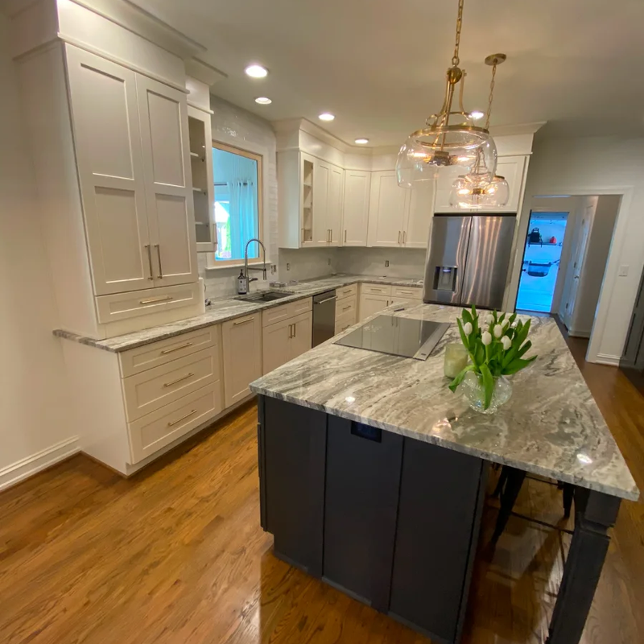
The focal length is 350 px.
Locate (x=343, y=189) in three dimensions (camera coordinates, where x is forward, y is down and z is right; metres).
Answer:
(4.64, -1.78, 0.29)

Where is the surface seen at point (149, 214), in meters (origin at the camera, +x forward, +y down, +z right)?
(2.12, -0.66, -1.06)

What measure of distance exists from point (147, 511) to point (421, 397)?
166 centimetres

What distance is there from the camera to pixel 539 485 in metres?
2.21

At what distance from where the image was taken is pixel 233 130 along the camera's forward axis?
3.21m

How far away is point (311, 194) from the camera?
13.3ft

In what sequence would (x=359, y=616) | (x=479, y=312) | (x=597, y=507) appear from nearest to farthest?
(x=597, y=507) → (x=359, y=616) → (x=479, y=312)

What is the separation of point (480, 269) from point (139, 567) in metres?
3.94

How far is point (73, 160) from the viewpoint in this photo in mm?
1769

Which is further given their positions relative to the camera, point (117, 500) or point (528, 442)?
point (117, 500)

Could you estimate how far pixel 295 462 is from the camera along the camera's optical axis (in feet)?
4.81

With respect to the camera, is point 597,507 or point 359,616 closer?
point 597,507

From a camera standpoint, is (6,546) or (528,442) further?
(6,546)

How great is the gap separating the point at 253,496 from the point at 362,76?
2.94 meters

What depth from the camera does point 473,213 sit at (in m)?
3.93

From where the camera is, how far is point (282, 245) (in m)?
3.97

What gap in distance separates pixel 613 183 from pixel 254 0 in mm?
4176

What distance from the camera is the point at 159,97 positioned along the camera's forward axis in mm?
2096

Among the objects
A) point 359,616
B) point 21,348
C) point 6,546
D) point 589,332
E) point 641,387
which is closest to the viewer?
point 359,616

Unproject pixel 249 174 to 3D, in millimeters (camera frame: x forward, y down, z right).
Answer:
(3539, -1512, -737)

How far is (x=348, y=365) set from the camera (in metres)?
1.66

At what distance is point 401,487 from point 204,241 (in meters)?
2.31

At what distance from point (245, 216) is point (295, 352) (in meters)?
1.49
